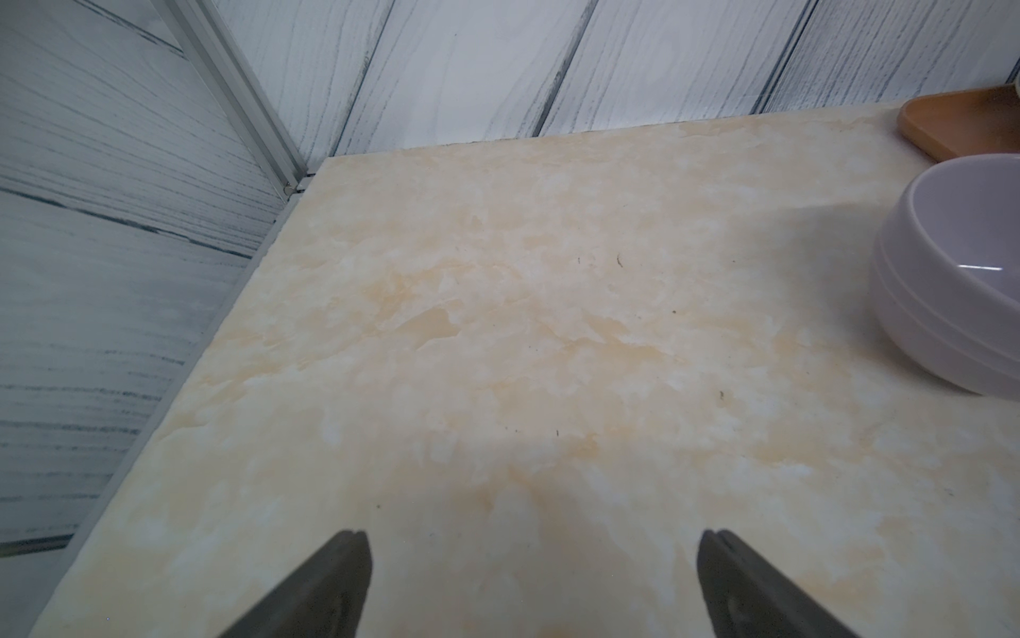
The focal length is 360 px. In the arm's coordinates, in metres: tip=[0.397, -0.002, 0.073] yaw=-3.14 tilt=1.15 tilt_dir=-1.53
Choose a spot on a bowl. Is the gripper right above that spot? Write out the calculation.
Bowl: pixel (943, 282)
Spot straight below the gripper: (535, 577)
Error right in the image: about 0.163 m
Error up in the image: about 0.083 m
Image right, in the arm's axes = (cos(yaw), sin(yaw)) = (cos(-3.14), sin(-3.14)) = (-1.000, -0.002)
Image up, in the arm's axes = (-sin(yaw), cos(yaw)) = (0.002, -1.000)
Move = error right * image right + error up * image up = 0.163 * (-1.000, -0.002) + 0.083 * (0.002, -1.000) = (-0.163, -0.083) m
Target = tip + move = (0.397, -0.002) + (-0.163, -0.083) = (0.234, -0.085) m
Distance to move = sqrt((-0.163)^2 + (-0.083)^2) = 0.183 m
Lined up (within 0.02 m)? 0.183 >= 0.02, so no
